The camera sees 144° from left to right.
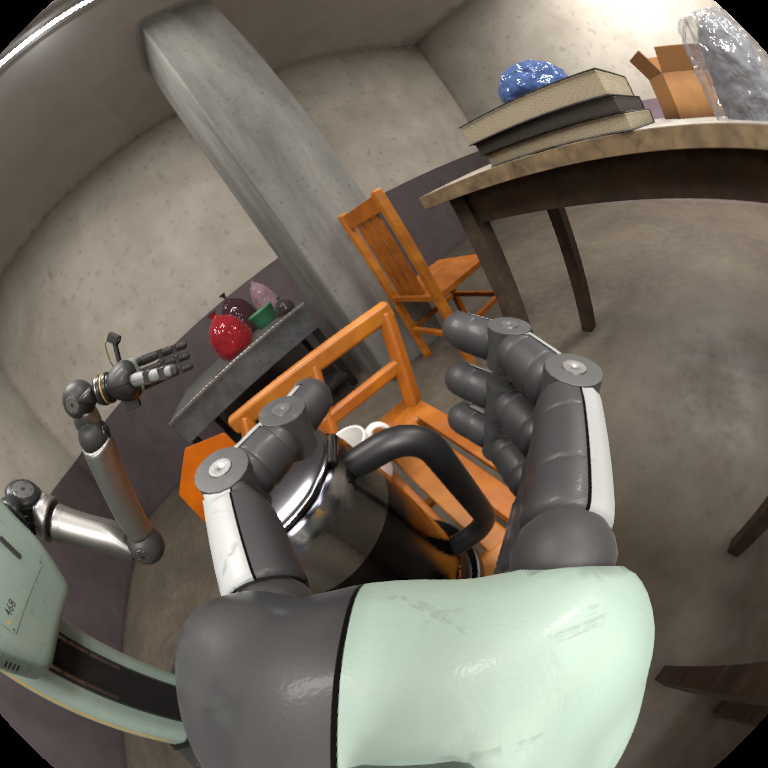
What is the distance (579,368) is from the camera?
0.070m

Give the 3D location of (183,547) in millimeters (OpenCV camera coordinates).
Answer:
(-1257, 1025, 1432)

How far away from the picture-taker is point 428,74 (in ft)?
7.738

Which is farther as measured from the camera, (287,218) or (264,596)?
(287,218)

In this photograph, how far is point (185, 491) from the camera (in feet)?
3.136

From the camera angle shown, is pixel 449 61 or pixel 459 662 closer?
pixel 459 662

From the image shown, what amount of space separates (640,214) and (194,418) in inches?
130.95

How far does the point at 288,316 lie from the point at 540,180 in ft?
4.362

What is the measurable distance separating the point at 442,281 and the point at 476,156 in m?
3.099

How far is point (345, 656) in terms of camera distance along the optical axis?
2.3 centimetres

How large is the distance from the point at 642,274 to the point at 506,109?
1.327 metres

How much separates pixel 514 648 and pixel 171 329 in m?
2.655

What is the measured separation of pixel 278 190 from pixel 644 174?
131.9 cm

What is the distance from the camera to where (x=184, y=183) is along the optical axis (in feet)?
5.670

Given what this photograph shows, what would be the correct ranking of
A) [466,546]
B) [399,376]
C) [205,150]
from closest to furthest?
[466,546], [399,376], [205,150]

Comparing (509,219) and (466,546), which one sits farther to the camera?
(509,219)

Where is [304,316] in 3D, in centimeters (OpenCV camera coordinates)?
(-42.1, -35.8, 155.4)

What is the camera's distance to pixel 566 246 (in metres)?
0.877

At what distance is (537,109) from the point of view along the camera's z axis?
0.296 m

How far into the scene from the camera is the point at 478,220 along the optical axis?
64.4 centimetres

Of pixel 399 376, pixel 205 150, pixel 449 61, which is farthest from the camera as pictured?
pixel 449 61

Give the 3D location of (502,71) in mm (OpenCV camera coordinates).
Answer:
(1296, -3417, 1884)

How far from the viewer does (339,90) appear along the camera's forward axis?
2035mm
